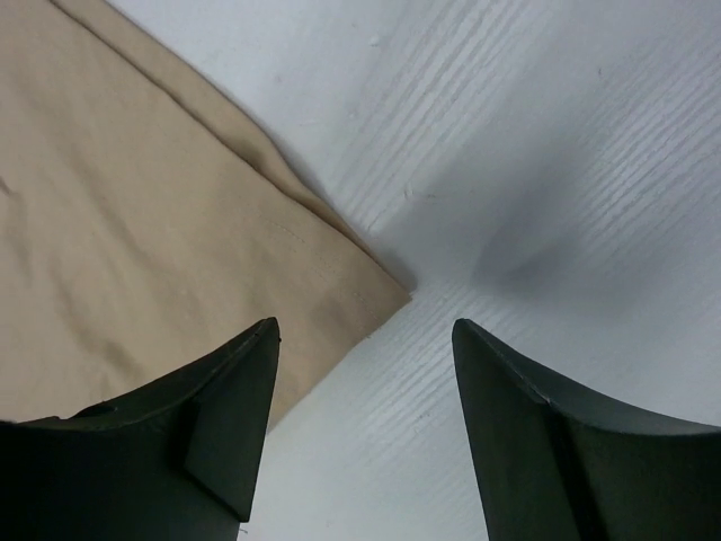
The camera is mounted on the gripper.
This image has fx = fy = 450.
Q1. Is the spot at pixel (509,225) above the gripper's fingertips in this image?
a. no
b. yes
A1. b

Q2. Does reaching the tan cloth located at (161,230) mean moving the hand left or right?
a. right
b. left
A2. b

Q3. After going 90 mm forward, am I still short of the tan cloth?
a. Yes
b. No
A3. b

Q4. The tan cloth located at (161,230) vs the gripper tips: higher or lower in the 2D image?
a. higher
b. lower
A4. a

